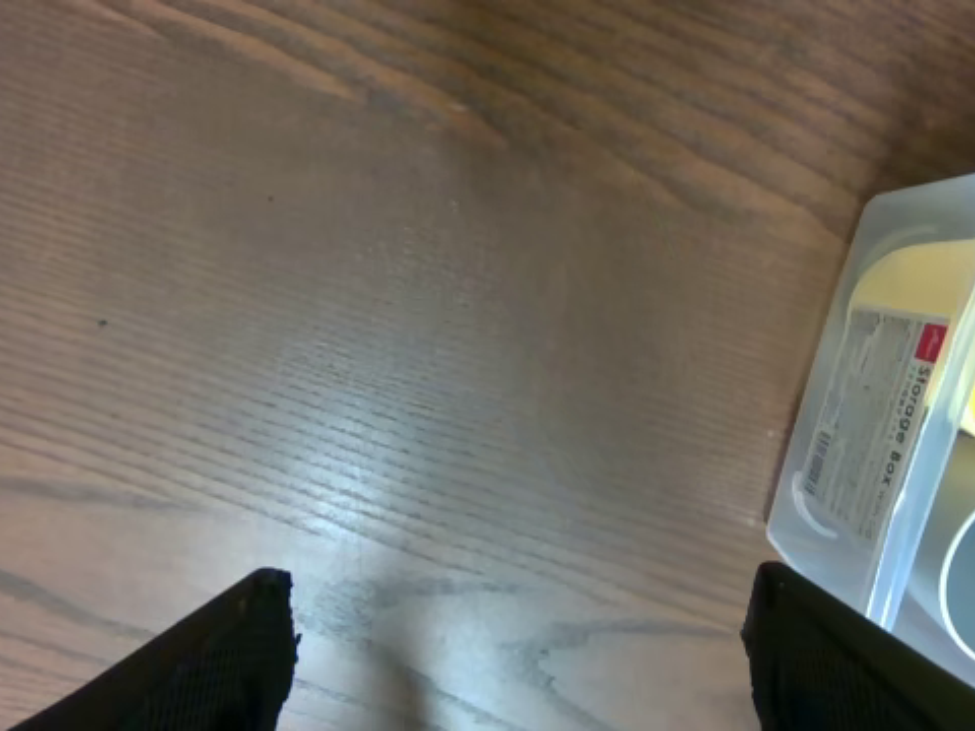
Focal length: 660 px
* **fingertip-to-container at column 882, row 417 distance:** 0.184 meters
